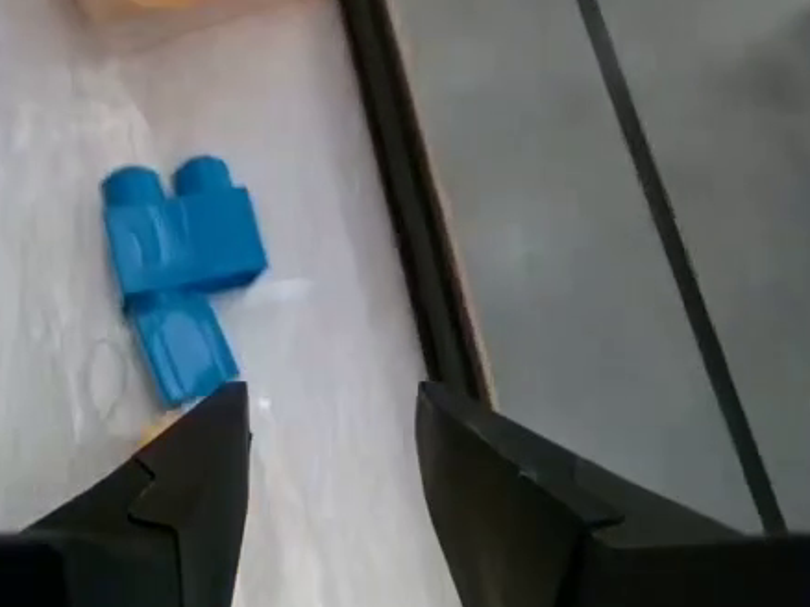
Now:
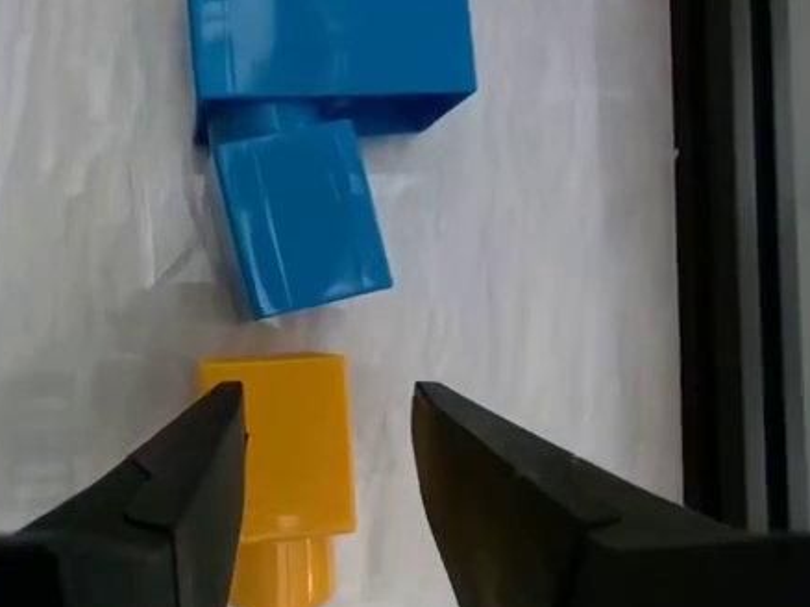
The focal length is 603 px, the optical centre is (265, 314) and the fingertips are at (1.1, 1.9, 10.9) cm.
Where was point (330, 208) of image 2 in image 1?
[202, 338]
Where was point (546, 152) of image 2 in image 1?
[323, 283]
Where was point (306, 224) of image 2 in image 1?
[189, 351]
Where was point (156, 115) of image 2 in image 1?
[94, 300]
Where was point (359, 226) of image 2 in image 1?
[218, 347]
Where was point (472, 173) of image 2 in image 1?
[280, 302]
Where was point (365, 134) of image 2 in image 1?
[216, 291]
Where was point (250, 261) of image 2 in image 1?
[163, 375]
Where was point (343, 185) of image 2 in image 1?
[207, 325]
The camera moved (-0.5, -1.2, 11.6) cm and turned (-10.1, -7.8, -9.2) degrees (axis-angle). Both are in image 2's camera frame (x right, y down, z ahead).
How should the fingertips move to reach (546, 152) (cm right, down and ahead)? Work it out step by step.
Same point in image 1: (323, 283)
Lens distortion: small
With the camera's turn undone = (323, 283) rotated by (10.1, 7.8, 9.2) degrees = (423, 190)
Parallax in x = 423 - 546 = -123 px
Pixels from centre = 423 - 265 = 158 px
Depth = (focal length · move right - pixels from centre · move ahead) / parallax = (603 · (-0.5) - 158 · 11.6) / (-123) = (-301.5 - 1832.8) / (-123) = -2134.3 / (-123) = 17.4 cm
Right of the camera = (x - centre x) · depth / focal length = (546 - 265) · 17.4 / 603 = 8.1 cm
Down from the camera = (y - centre y) · depth / focal length = (152 - 314) · 17.4 / 603 = -4.7 cm
From the fingertips = (right, down, depth) - fingertips = (8.1, -4.7, 17.4) - (1.1, 1.9, 10.9) = (7.0, -6.6, 6.5) cm
Would the fingertips close on that exact spot? no
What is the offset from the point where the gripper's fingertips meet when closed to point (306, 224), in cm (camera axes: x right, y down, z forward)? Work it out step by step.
Same point in image 1: (189, 351)
Lens distortion: small
With the camera's turn undone = (189, 351) rotated by (10.1, 7.8, 9.2) degrees = (275, 239)
Parallax in x = 275 - 306 = -31 px
Pixels from centre = 275 - 265 = 10 px
Depth = (focal length · move right - pixels from centre · move ahead) / parallax = (603 · (-0.5) - 10 · 11.6) / (-31) = (-301.5 - 116) / (-31) = -417.5 / (-31) = 13.5 cm
Right of the camera = (x - centre x) · depth / focal length = (306 - 265) · 13.5 / 603 = 0.9 cm
Down from the camera = (y - centre y) · depth / focal length = (224 - 314) · 13.5 / 603 = -2.0 cm
From the fingertips = (right, down, depth) - fingertips = (0.9, -2.0, 13.5) - (1.1, 1.9, 10.9) = (-0.2, -3.9, 2.6) cm
Would the fingertips close on that exact spot? no
